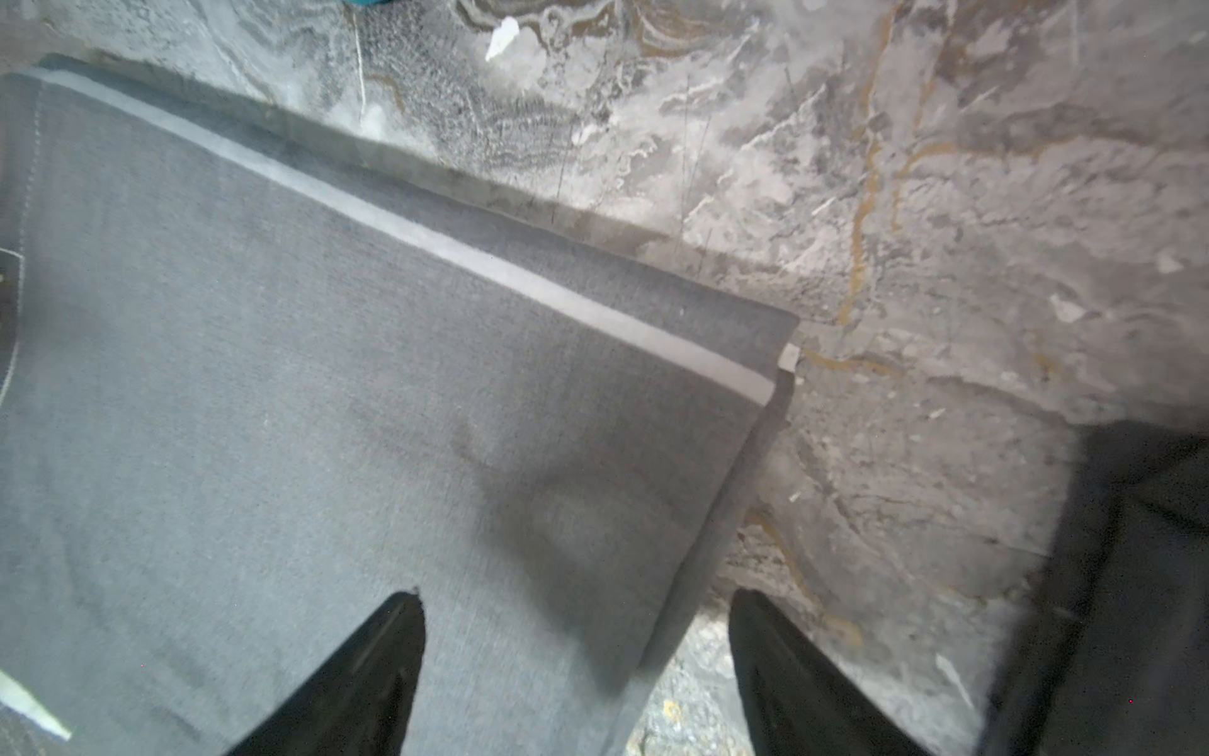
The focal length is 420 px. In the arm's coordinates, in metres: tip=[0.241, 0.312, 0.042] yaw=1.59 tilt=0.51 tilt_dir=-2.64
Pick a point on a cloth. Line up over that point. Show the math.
Cloth: pixel (342, 392)
Spot straight below the gripper: (616, 558)
Error right in the image ~ -0.081 m
Error up in the image ~ 0.046 m
Image right, in the arm's axes = (cos(yaw), sin(yaw)) = (cos(1.59), sin(1.59)) = (-0.019, 1.000)
Image up, in the arm's axes = (-sin(yaw), cos(yaw)) = (-1.000, -0.019)
Move = error right * image right + error up * image up = -0.081 * (-0.019, 1.000) + 0.046 * (-1.000, -0.019) = (-0.044, -0.082) m
New position = tip + move = (0.241, 0.312) + (-0.044, -0.082) = (0.197, 0.230) m
Length of the move = sqrt((-0.044)**2 + (-0.082)**2) = 0.093 m
Lined up before moving (within 0.02 m)? 0.093 >= 0.02, so no
